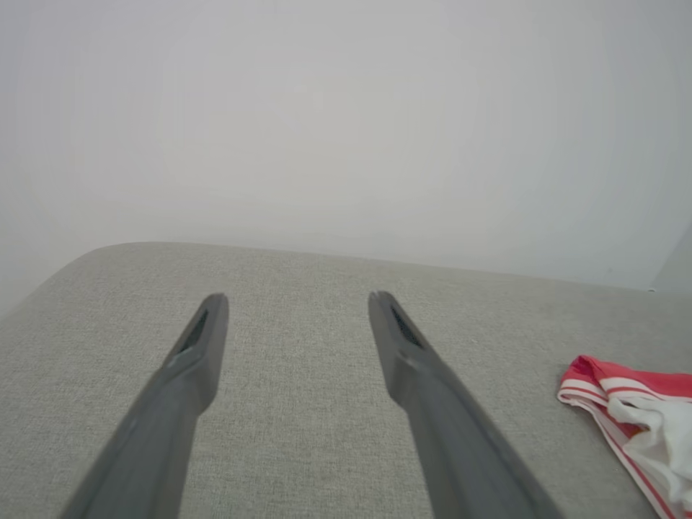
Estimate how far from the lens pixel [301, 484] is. It's roughly 21.2 cm from the lens.
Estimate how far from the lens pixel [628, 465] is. It's roughly 25.0 cm from the lens.
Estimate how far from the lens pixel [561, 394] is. It's roughly 28.8 cm from the lens.
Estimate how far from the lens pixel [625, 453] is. It's roughly 25.6 cm from the lens.
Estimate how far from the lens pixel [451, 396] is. It's roughly 7.5 cm from the lens.
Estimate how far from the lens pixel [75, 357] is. It's roughly 26.2 cm from the lens.
